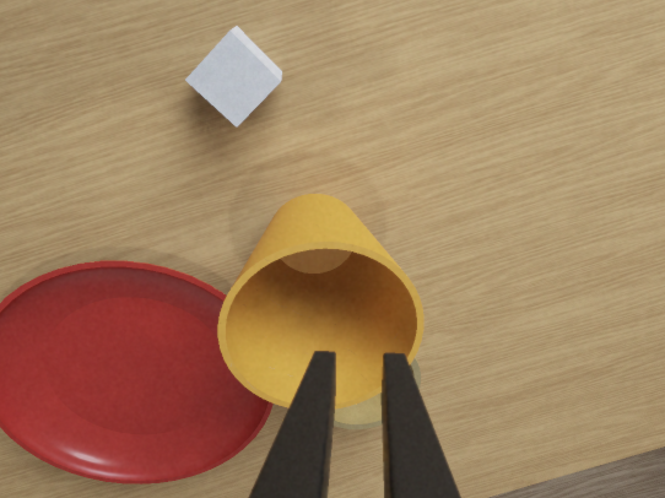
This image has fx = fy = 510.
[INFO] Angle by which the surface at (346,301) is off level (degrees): 80
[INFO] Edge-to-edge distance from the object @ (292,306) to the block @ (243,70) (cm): 4.8
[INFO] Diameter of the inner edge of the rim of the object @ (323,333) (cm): 8.1
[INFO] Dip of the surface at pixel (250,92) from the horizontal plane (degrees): 0
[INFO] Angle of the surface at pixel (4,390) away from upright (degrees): 62
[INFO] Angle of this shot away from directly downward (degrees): 28
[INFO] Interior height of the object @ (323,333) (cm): 9.2
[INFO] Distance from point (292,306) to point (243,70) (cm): 12.5
